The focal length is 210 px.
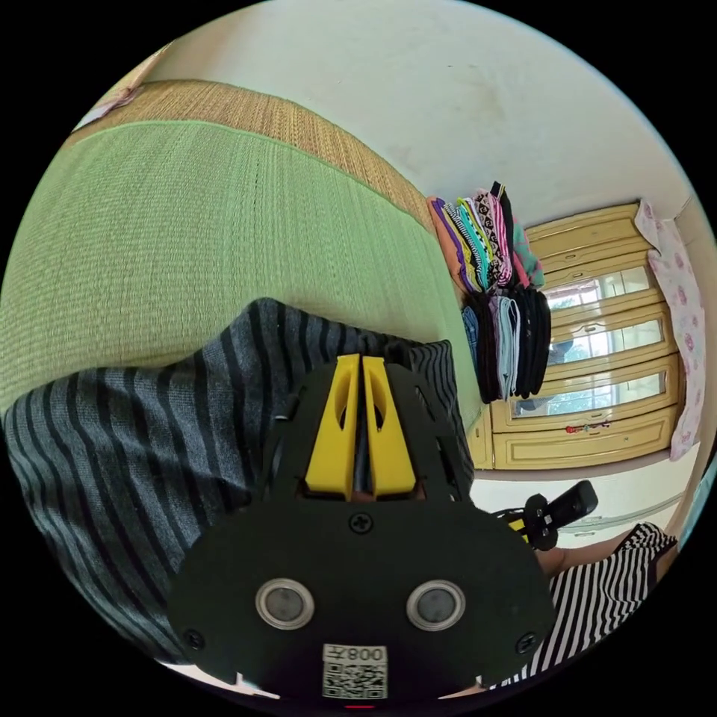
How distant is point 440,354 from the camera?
34.8 cm

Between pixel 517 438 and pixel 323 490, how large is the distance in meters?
2.016

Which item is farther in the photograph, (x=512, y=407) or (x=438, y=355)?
(x=512, y=407)

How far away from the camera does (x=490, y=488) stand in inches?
64.63

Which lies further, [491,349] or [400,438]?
[491,349]

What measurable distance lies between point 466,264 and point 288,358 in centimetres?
79.7

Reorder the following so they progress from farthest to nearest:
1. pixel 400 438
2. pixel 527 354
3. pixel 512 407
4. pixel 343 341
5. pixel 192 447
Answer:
pixel 512 407 > pixel 527 354 > pixel 343 341 > pixel 192 447 > pixel 400 438

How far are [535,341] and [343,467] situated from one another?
822 mm

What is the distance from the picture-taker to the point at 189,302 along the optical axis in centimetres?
14.9

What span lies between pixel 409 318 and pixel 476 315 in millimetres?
438

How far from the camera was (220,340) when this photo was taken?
0.135 m

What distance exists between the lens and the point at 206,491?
0.116m

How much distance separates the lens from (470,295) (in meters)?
0.750

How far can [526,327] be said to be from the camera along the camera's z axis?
1.979 feet

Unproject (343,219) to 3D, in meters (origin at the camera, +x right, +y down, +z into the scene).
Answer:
(-0.036, -0.263, 0.324)

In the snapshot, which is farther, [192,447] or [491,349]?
[491,349]

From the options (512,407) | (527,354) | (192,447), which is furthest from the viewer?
(512,407)

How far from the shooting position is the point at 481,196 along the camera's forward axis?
1.995ft

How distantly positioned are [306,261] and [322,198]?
0.518ft

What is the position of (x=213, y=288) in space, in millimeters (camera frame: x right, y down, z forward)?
(-147, -76, 168)

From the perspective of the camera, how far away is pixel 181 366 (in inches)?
4.72

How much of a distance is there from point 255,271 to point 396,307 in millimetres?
270

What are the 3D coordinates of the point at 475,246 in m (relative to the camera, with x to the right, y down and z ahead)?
(0.435, -0.464, 0.667)
